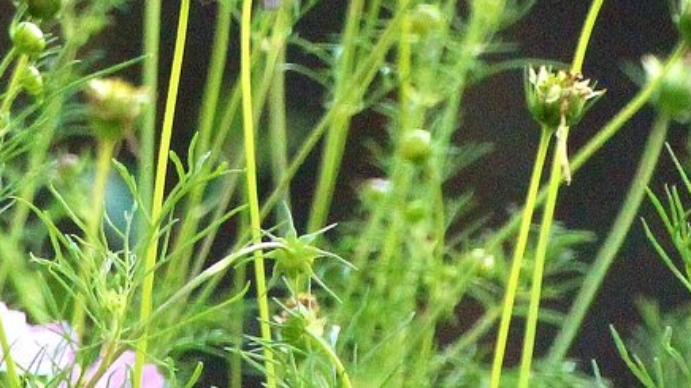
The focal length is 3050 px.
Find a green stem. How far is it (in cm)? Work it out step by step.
Location: (610, 241)
Opposite edges: (553, 361), (666, 114)
Apparent span = √((666 - 553)² + (361 - 114)²) = 272 px
True span ≈ 7.5 cm
Depth = focal length · true span / apparent span = 3050 · 7.5 / 272 = 84.1 cm
